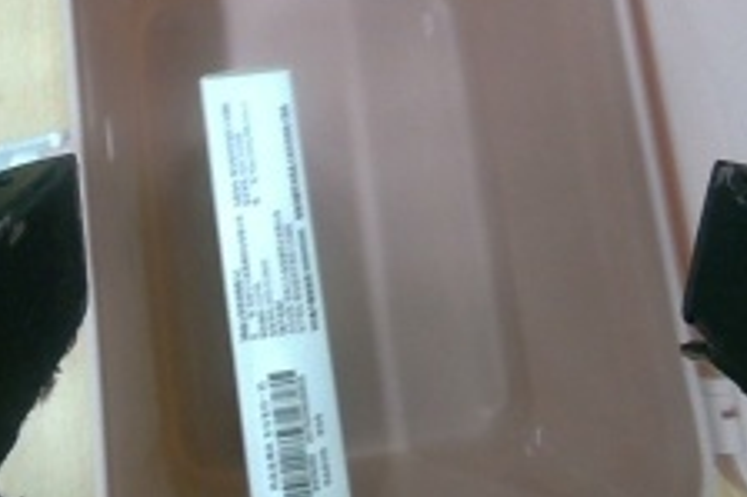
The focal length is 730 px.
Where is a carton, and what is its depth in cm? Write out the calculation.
Position in the image: (275, 298)
Opposite edges: (227, 318), (323, 306)
Size in the image = sqrt((323 - 227)**2 + (318 - 306)**2) = 97 px
True size ~ 2.9 cm
Depth = focal length * true size / size in the image = 730 * 2.9 / 97 = 21.8 cm
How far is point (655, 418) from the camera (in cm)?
20.8
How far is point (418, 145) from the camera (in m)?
0.32
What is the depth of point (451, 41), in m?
0.33
